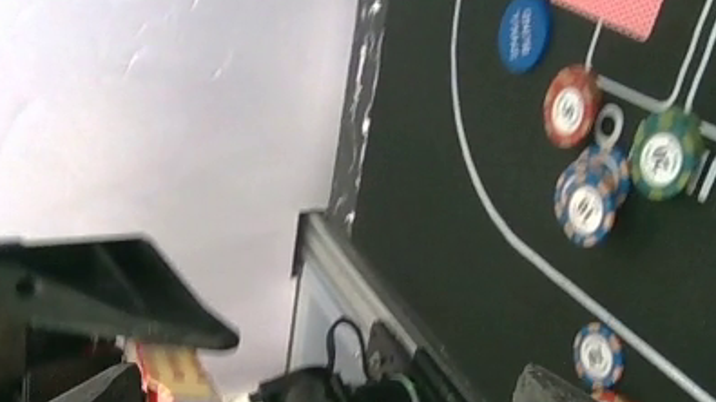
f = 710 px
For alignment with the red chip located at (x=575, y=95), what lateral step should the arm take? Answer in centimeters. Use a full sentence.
Lining my fingers up with the red chip located at (x=575, y=95) takes a sideways move of 14.4 centimeters to the right.
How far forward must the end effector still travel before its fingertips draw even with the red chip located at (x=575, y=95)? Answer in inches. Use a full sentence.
In the pointing direction, the distance still to close between the jaws and the red chip located at (x=575, y=95) is 10.8 inches.
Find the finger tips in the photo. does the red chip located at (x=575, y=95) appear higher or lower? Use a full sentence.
The red chip located at (x=575, y=95) is higher in the photo.
